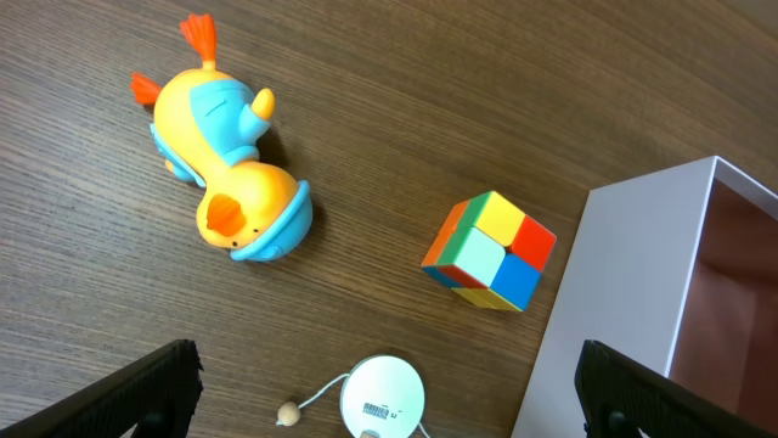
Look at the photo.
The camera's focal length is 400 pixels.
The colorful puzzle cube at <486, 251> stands 50mm high.
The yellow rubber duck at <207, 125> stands 51mm high.
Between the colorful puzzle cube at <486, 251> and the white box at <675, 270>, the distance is 97mm.
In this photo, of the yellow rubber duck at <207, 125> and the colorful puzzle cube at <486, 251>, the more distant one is the colorful puzzle cube.
